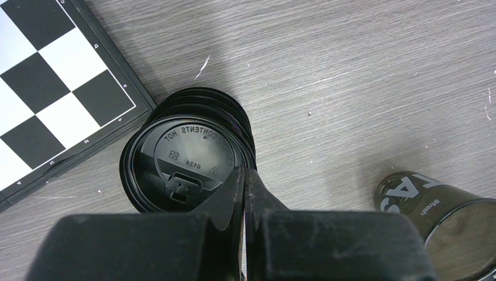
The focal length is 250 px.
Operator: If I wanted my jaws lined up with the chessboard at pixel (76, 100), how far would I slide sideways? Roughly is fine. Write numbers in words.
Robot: Left by one hundred thirty-seven millimetres.
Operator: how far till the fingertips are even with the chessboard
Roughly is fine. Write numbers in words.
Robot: Seventy-five millimetres.
